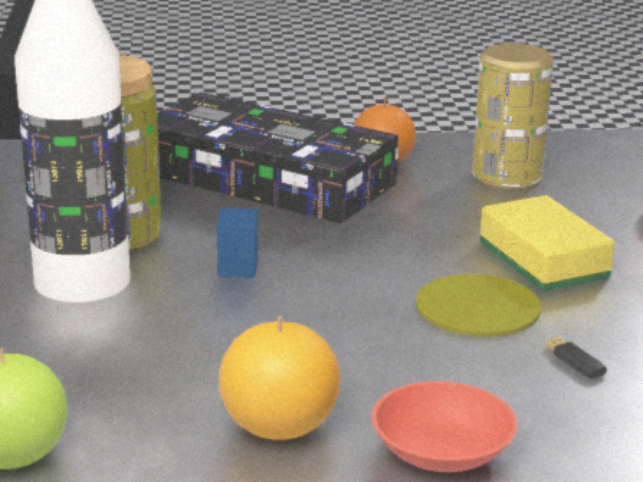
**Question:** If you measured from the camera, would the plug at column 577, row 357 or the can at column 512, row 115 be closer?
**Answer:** the plug

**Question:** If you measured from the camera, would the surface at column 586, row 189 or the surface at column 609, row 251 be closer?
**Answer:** the surface at column 609, row 251

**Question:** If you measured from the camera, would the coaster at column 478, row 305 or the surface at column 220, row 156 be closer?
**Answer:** the coaster at column 478, row 305

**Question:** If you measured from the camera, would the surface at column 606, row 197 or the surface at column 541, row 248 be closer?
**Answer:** the surface at column 541, row 248

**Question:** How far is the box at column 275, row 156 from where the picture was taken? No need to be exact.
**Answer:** approx. 121 cm

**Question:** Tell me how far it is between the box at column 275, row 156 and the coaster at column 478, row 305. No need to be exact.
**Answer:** approx. 25 cm

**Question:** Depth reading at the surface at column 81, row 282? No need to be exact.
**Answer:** approx. 106 cm

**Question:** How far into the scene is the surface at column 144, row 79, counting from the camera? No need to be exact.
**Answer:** approx. 110 cm

